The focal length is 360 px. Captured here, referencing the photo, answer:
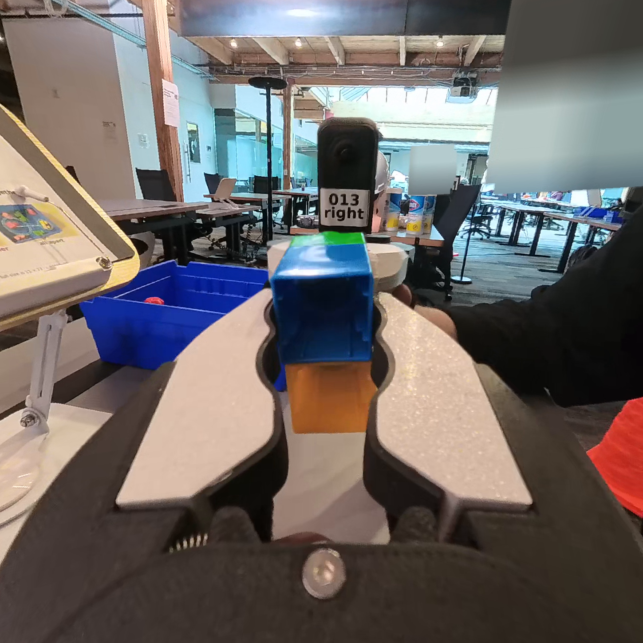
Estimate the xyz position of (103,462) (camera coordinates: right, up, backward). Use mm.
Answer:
(-41, -27, -68)

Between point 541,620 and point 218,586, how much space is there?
0.041 m

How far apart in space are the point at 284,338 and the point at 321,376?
24mm

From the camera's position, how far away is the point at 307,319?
119mm

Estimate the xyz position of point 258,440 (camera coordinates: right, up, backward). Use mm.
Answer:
(-12, -24, -72)

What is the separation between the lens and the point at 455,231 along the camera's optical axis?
7.028 ft

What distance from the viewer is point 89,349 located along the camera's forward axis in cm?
53.8

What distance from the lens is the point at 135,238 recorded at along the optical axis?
3040mm

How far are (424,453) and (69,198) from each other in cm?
40.2

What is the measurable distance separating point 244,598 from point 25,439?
40.8 centimetres

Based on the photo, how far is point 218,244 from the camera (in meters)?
4.719

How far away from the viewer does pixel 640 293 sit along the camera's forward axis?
0.317 metres

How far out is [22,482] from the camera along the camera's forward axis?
293 mm

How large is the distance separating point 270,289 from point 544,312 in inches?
14.55

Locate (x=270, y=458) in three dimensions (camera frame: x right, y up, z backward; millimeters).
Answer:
(-10, -27, -70)

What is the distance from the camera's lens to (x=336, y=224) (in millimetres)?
296

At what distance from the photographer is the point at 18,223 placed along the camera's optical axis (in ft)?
0.941

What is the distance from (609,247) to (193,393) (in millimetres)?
414
